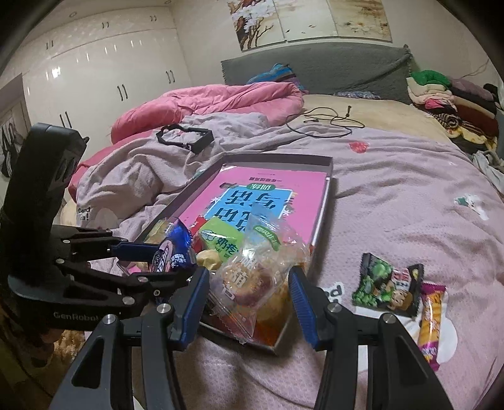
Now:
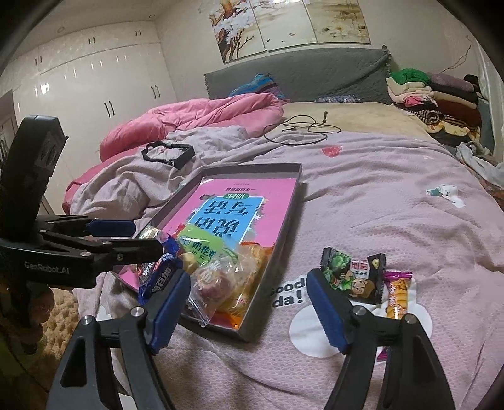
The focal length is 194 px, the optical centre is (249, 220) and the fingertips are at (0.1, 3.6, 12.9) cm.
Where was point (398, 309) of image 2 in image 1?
[433, 324]
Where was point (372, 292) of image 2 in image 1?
[410, 304]
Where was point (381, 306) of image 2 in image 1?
[416, 319]
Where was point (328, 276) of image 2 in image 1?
[369, 286]
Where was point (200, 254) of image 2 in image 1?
[224, 252]
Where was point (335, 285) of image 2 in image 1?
[375, 296]
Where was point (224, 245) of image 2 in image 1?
[250, 242]
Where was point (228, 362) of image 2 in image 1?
[255, 379]
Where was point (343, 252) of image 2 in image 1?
[383, 260]
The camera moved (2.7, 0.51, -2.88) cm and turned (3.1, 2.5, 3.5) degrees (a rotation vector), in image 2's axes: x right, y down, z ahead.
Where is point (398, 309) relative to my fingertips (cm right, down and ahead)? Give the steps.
Same point in image 1: (433, 324)
Lens distortion: too large to triangulate
Depth by eye ≈ 11.8 cm
Right of the camera ≈ 13.0 cm
Down from the camera ≈ 7.8 cm
Offset = (right, down, depth) − fingertips = (13.0, 7.8, 11.8) − (0.1, 3.6, 12.9) = (12.9, 4.2, -1.1) cm
Between the fingers? no
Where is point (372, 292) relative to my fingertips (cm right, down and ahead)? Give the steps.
Same point in image 1: (410, 304)
Lens distortion: too large to triangulate
Depth by eye ≈ 14.6 cm
Right of the camera ≈ 11.5 cm
Down from the camera ≈ 6.7 cm
Offset = (right, down, depth) − fingertips = (11.5, 6.7, 14.6) − (0.1, 3.6, 12.9) = (11.4, 3.1, 1.7) cm
Between the fingers? no
